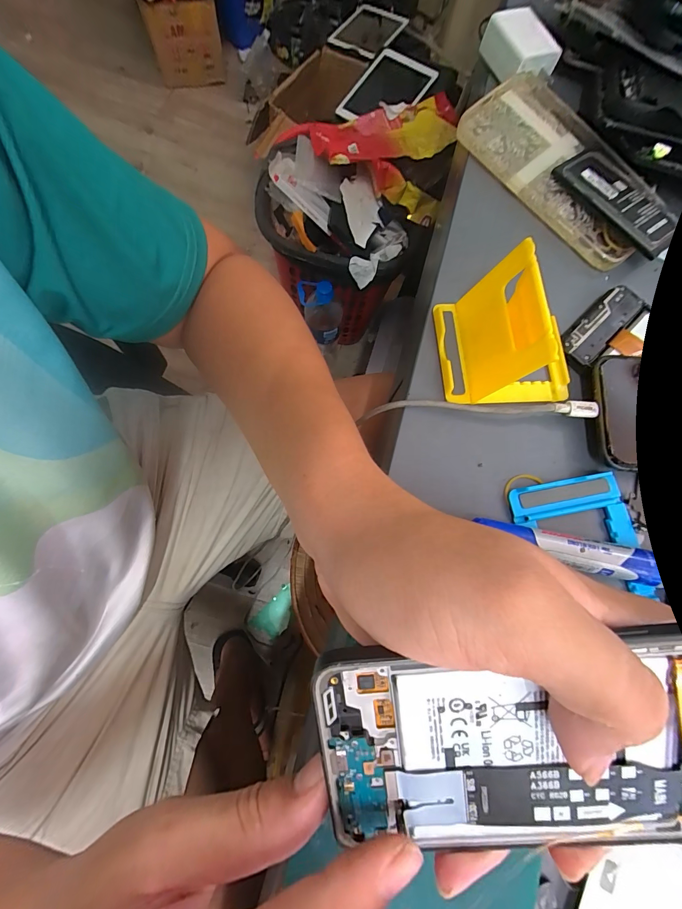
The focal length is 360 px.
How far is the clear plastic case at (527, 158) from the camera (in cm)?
27.0
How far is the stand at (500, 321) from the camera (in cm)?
20.9
